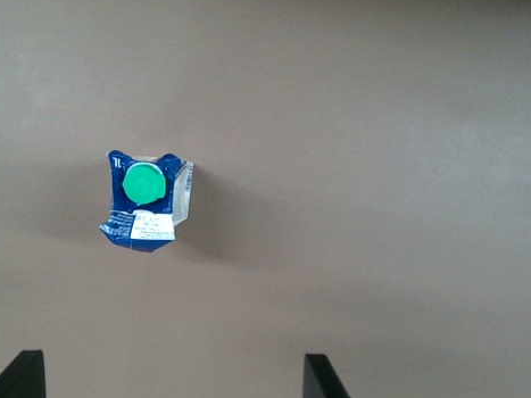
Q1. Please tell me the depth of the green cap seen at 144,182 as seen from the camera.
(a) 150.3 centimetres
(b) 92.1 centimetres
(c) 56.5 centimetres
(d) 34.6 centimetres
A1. (d) 34.6 centimetres

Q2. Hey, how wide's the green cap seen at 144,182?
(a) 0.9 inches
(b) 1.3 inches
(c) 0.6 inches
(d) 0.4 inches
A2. (b) 1.3 inches

